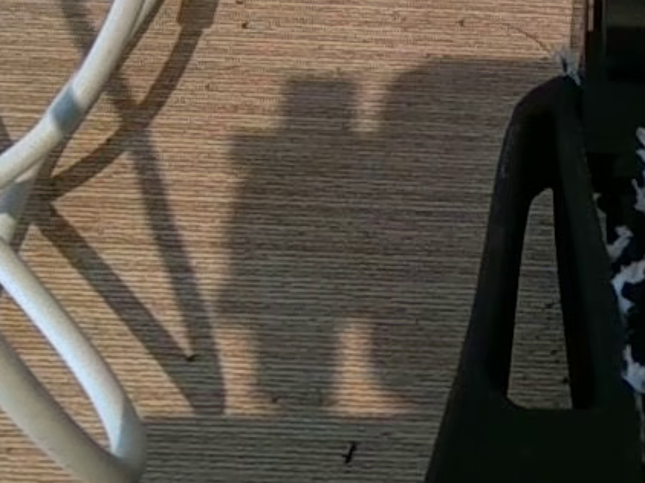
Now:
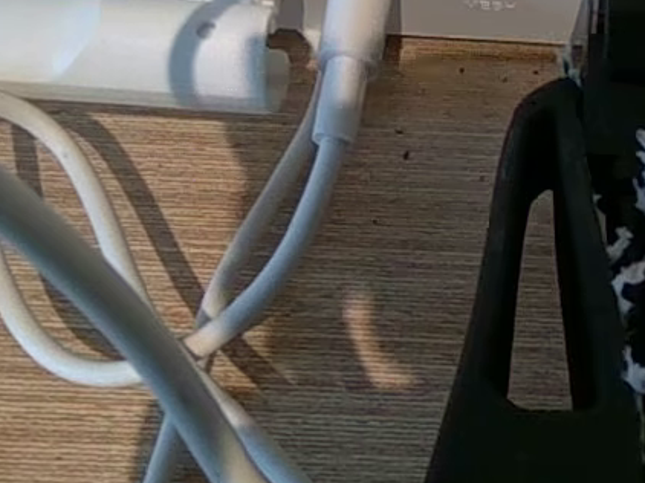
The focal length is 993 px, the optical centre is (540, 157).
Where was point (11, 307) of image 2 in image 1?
out of view
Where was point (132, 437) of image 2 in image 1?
out of view
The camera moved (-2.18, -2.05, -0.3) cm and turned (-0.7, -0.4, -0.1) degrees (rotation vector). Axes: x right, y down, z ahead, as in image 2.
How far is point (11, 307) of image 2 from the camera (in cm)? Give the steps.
Match in image 1: out of view, so can't triangulate
Estimated depth ≈ 11.8 cm
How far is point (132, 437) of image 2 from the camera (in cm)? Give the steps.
Match in image 1: out of view, so can't triangulate
Estimated depth ≈ 12.6 cm
